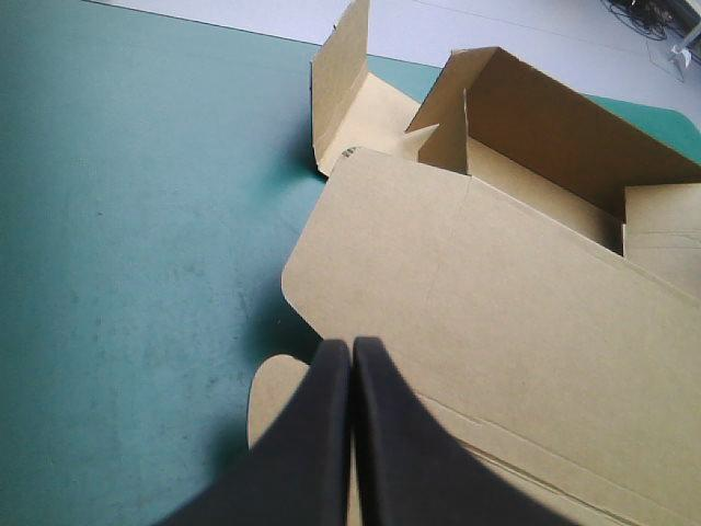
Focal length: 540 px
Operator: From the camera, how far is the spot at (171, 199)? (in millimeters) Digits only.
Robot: 405
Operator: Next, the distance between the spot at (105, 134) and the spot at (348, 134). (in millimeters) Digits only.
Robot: 209
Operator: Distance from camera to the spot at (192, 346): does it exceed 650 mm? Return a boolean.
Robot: false
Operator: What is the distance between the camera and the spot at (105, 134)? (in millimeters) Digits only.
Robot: 414
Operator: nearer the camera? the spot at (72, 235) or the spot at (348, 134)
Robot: spot at (72, 235)
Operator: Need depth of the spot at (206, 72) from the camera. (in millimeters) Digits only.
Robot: 498
